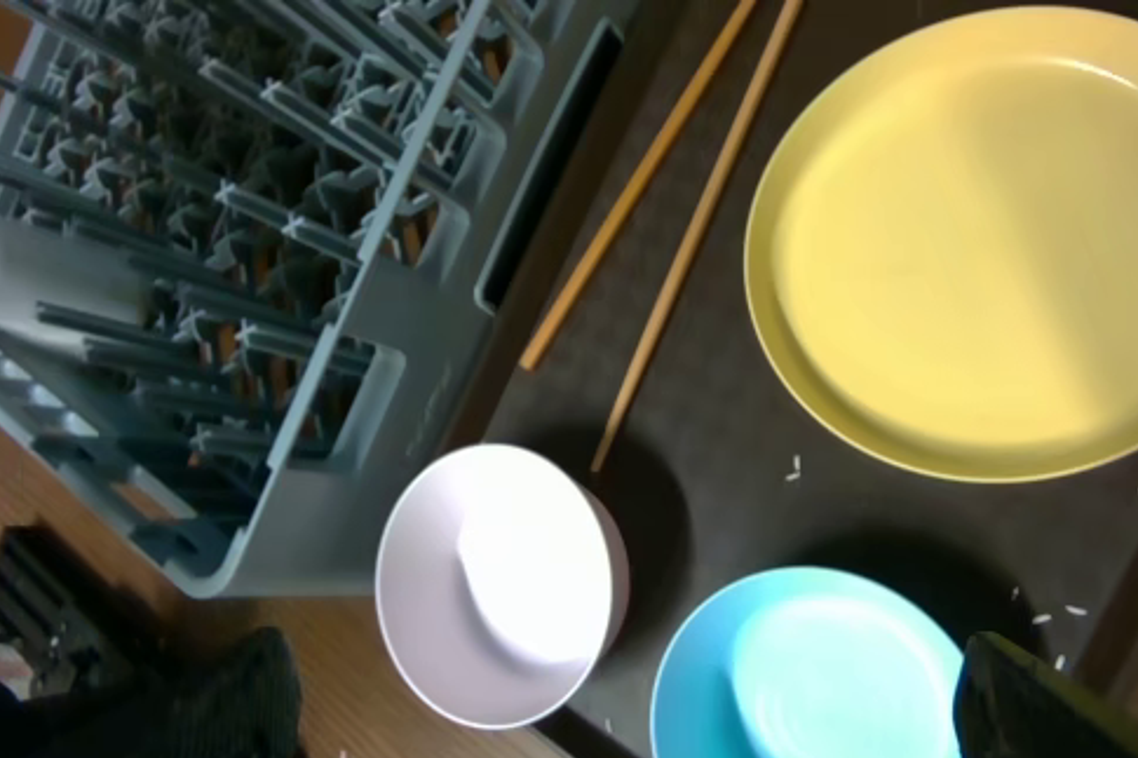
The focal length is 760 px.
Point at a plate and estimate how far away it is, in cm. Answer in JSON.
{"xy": [1024, 235], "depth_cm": 29.8}
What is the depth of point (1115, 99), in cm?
29.2
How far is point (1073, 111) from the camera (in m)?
0.30
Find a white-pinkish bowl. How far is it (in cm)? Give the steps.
Position in the image: (500, 576)
Edges: (393, 516), (597, 659)
Apparent size = sqrt((597 - 393)^2 + (659 - 516)^2) = 249 px
Real size: about 11.2 cm
Distance = focal length * real size / apparent size = 760 * 11.2 / 249 = 34.2 cm
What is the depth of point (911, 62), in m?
0.32
